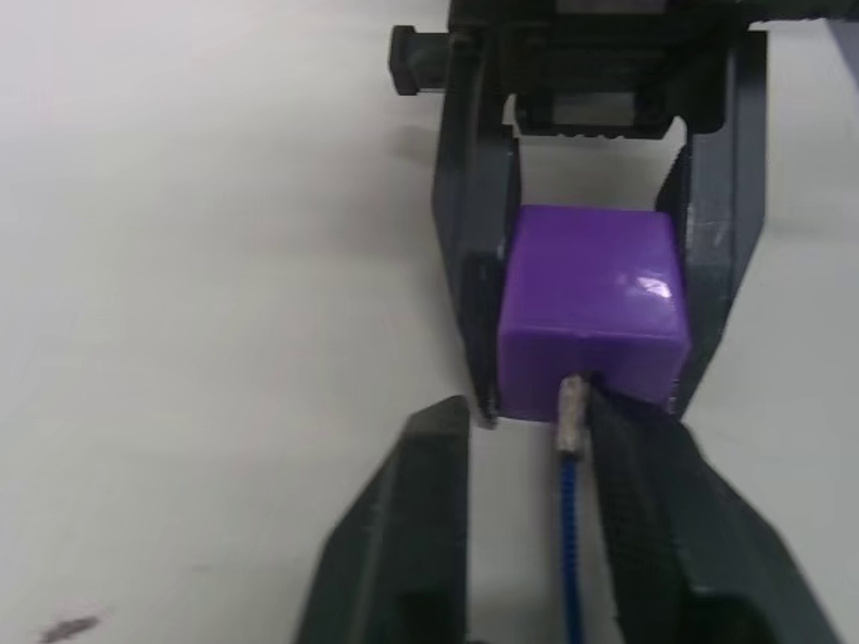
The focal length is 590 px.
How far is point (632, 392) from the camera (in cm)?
9.8
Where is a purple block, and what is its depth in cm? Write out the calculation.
Pixel: (592, 290)
Endpoints: (502, 313), (684, 313)
Size in pixels = 684 - 502 = 182 px
Real size ≈ 2.9 cm
Depth = focal length · real size / size in pixels = 590 · 2.9 / 182 = 9.4 cm
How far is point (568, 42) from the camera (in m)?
0.108
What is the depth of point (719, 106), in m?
0.101
